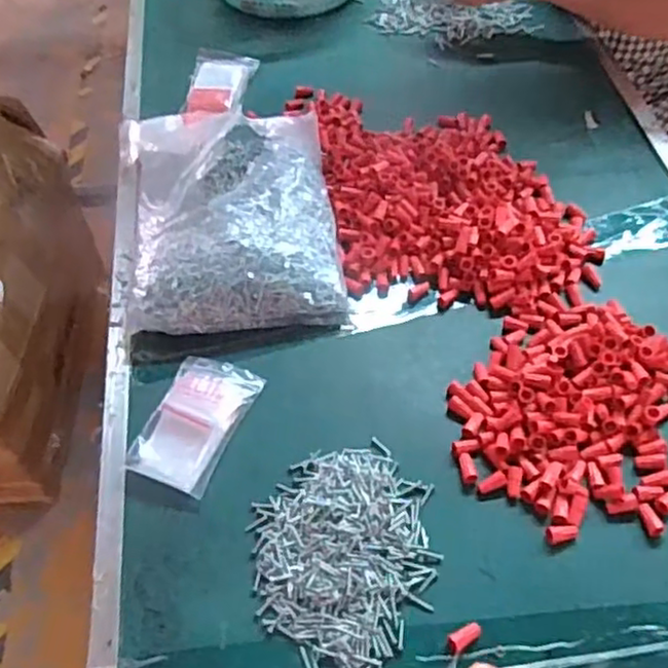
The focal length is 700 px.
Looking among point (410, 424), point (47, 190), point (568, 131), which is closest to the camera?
point (410, 424)

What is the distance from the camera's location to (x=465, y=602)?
493 millimetres

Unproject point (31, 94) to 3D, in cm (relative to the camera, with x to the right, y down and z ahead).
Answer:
(-95.8, -75.9, 222.5)

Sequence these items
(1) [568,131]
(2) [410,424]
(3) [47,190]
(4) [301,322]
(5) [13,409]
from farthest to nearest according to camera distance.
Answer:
(3) [47,190] → (5) [13,409] → (1) [568,131] → (4) [301,322] → (2) [410,424]

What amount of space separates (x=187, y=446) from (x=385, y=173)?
0.34 m

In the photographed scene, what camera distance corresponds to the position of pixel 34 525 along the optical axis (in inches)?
50.63

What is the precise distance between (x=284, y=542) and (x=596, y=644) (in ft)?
0.75

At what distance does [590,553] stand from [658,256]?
312 mm

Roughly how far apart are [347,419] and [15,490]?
3.027 ft

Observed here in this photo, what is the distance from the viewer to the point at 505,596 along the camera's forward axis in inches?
19.45

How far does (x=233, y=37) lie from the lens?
950mm

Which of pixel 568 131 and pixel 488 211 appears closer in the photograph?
pixel 488 211

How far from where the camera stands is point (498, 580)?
502 mm

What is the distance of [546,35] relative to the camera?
0.92 metres

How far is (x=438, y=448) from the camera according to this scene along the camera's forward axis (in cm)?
56.4

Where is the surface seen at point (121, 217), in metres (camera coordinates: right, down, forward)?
(-0.226, -0.124, 0.749)

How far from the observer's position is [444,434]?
1.872ft

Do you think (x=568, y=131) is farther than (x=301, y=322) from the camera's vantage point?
Yes

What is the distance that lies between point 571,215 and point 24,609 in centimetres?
112.0

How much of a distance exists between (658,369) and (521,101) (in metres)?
0.38

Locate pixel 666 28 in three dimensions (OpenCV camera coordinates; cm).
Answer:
(39.3, -36.2, 83.1)

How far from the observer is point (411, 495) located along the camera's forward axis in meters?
0.54
